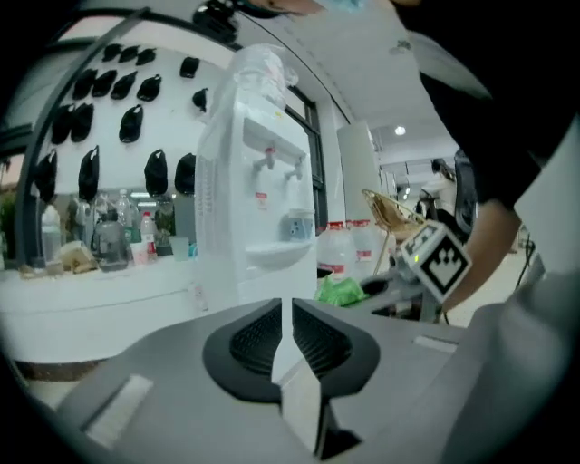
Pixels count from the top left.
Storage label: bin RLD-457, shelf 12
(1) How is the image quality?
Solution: It is a little soft, with strong fisheye distortion and dark corners.
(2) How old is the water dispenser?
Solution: Can't tell from the photo.
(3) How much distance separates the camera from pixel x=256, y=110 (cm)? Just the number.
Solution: 25.4
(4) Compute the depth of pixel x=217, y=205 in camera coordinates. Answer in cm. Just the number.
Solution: 25.8
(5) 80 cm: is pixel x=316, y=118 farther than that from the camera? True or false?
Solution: true
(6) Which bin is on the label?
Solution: The label says bin RLD-457.
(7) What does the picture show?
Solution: A fisheye view past a gripper shows a white water dispenser in a room, with bottles on a ledge, black items hanging on the left, and a person's arm on the right.
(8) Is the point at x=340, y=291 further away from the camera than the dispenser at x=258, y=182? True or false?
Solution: false
